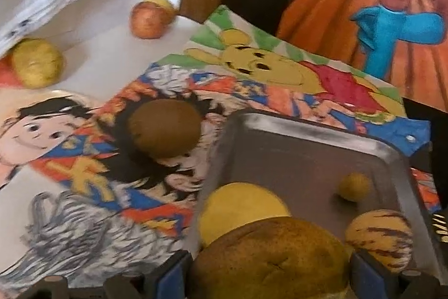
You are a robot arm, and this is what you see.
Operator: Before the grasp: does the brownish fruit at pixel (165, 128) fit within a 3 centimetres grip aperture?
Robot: no
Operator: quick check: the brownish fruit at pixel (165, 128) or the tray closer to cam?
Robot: the brownish fruit
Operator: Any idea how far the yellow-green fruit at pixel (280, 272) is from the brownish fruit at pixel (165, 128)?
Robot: around 19.9 centimetres
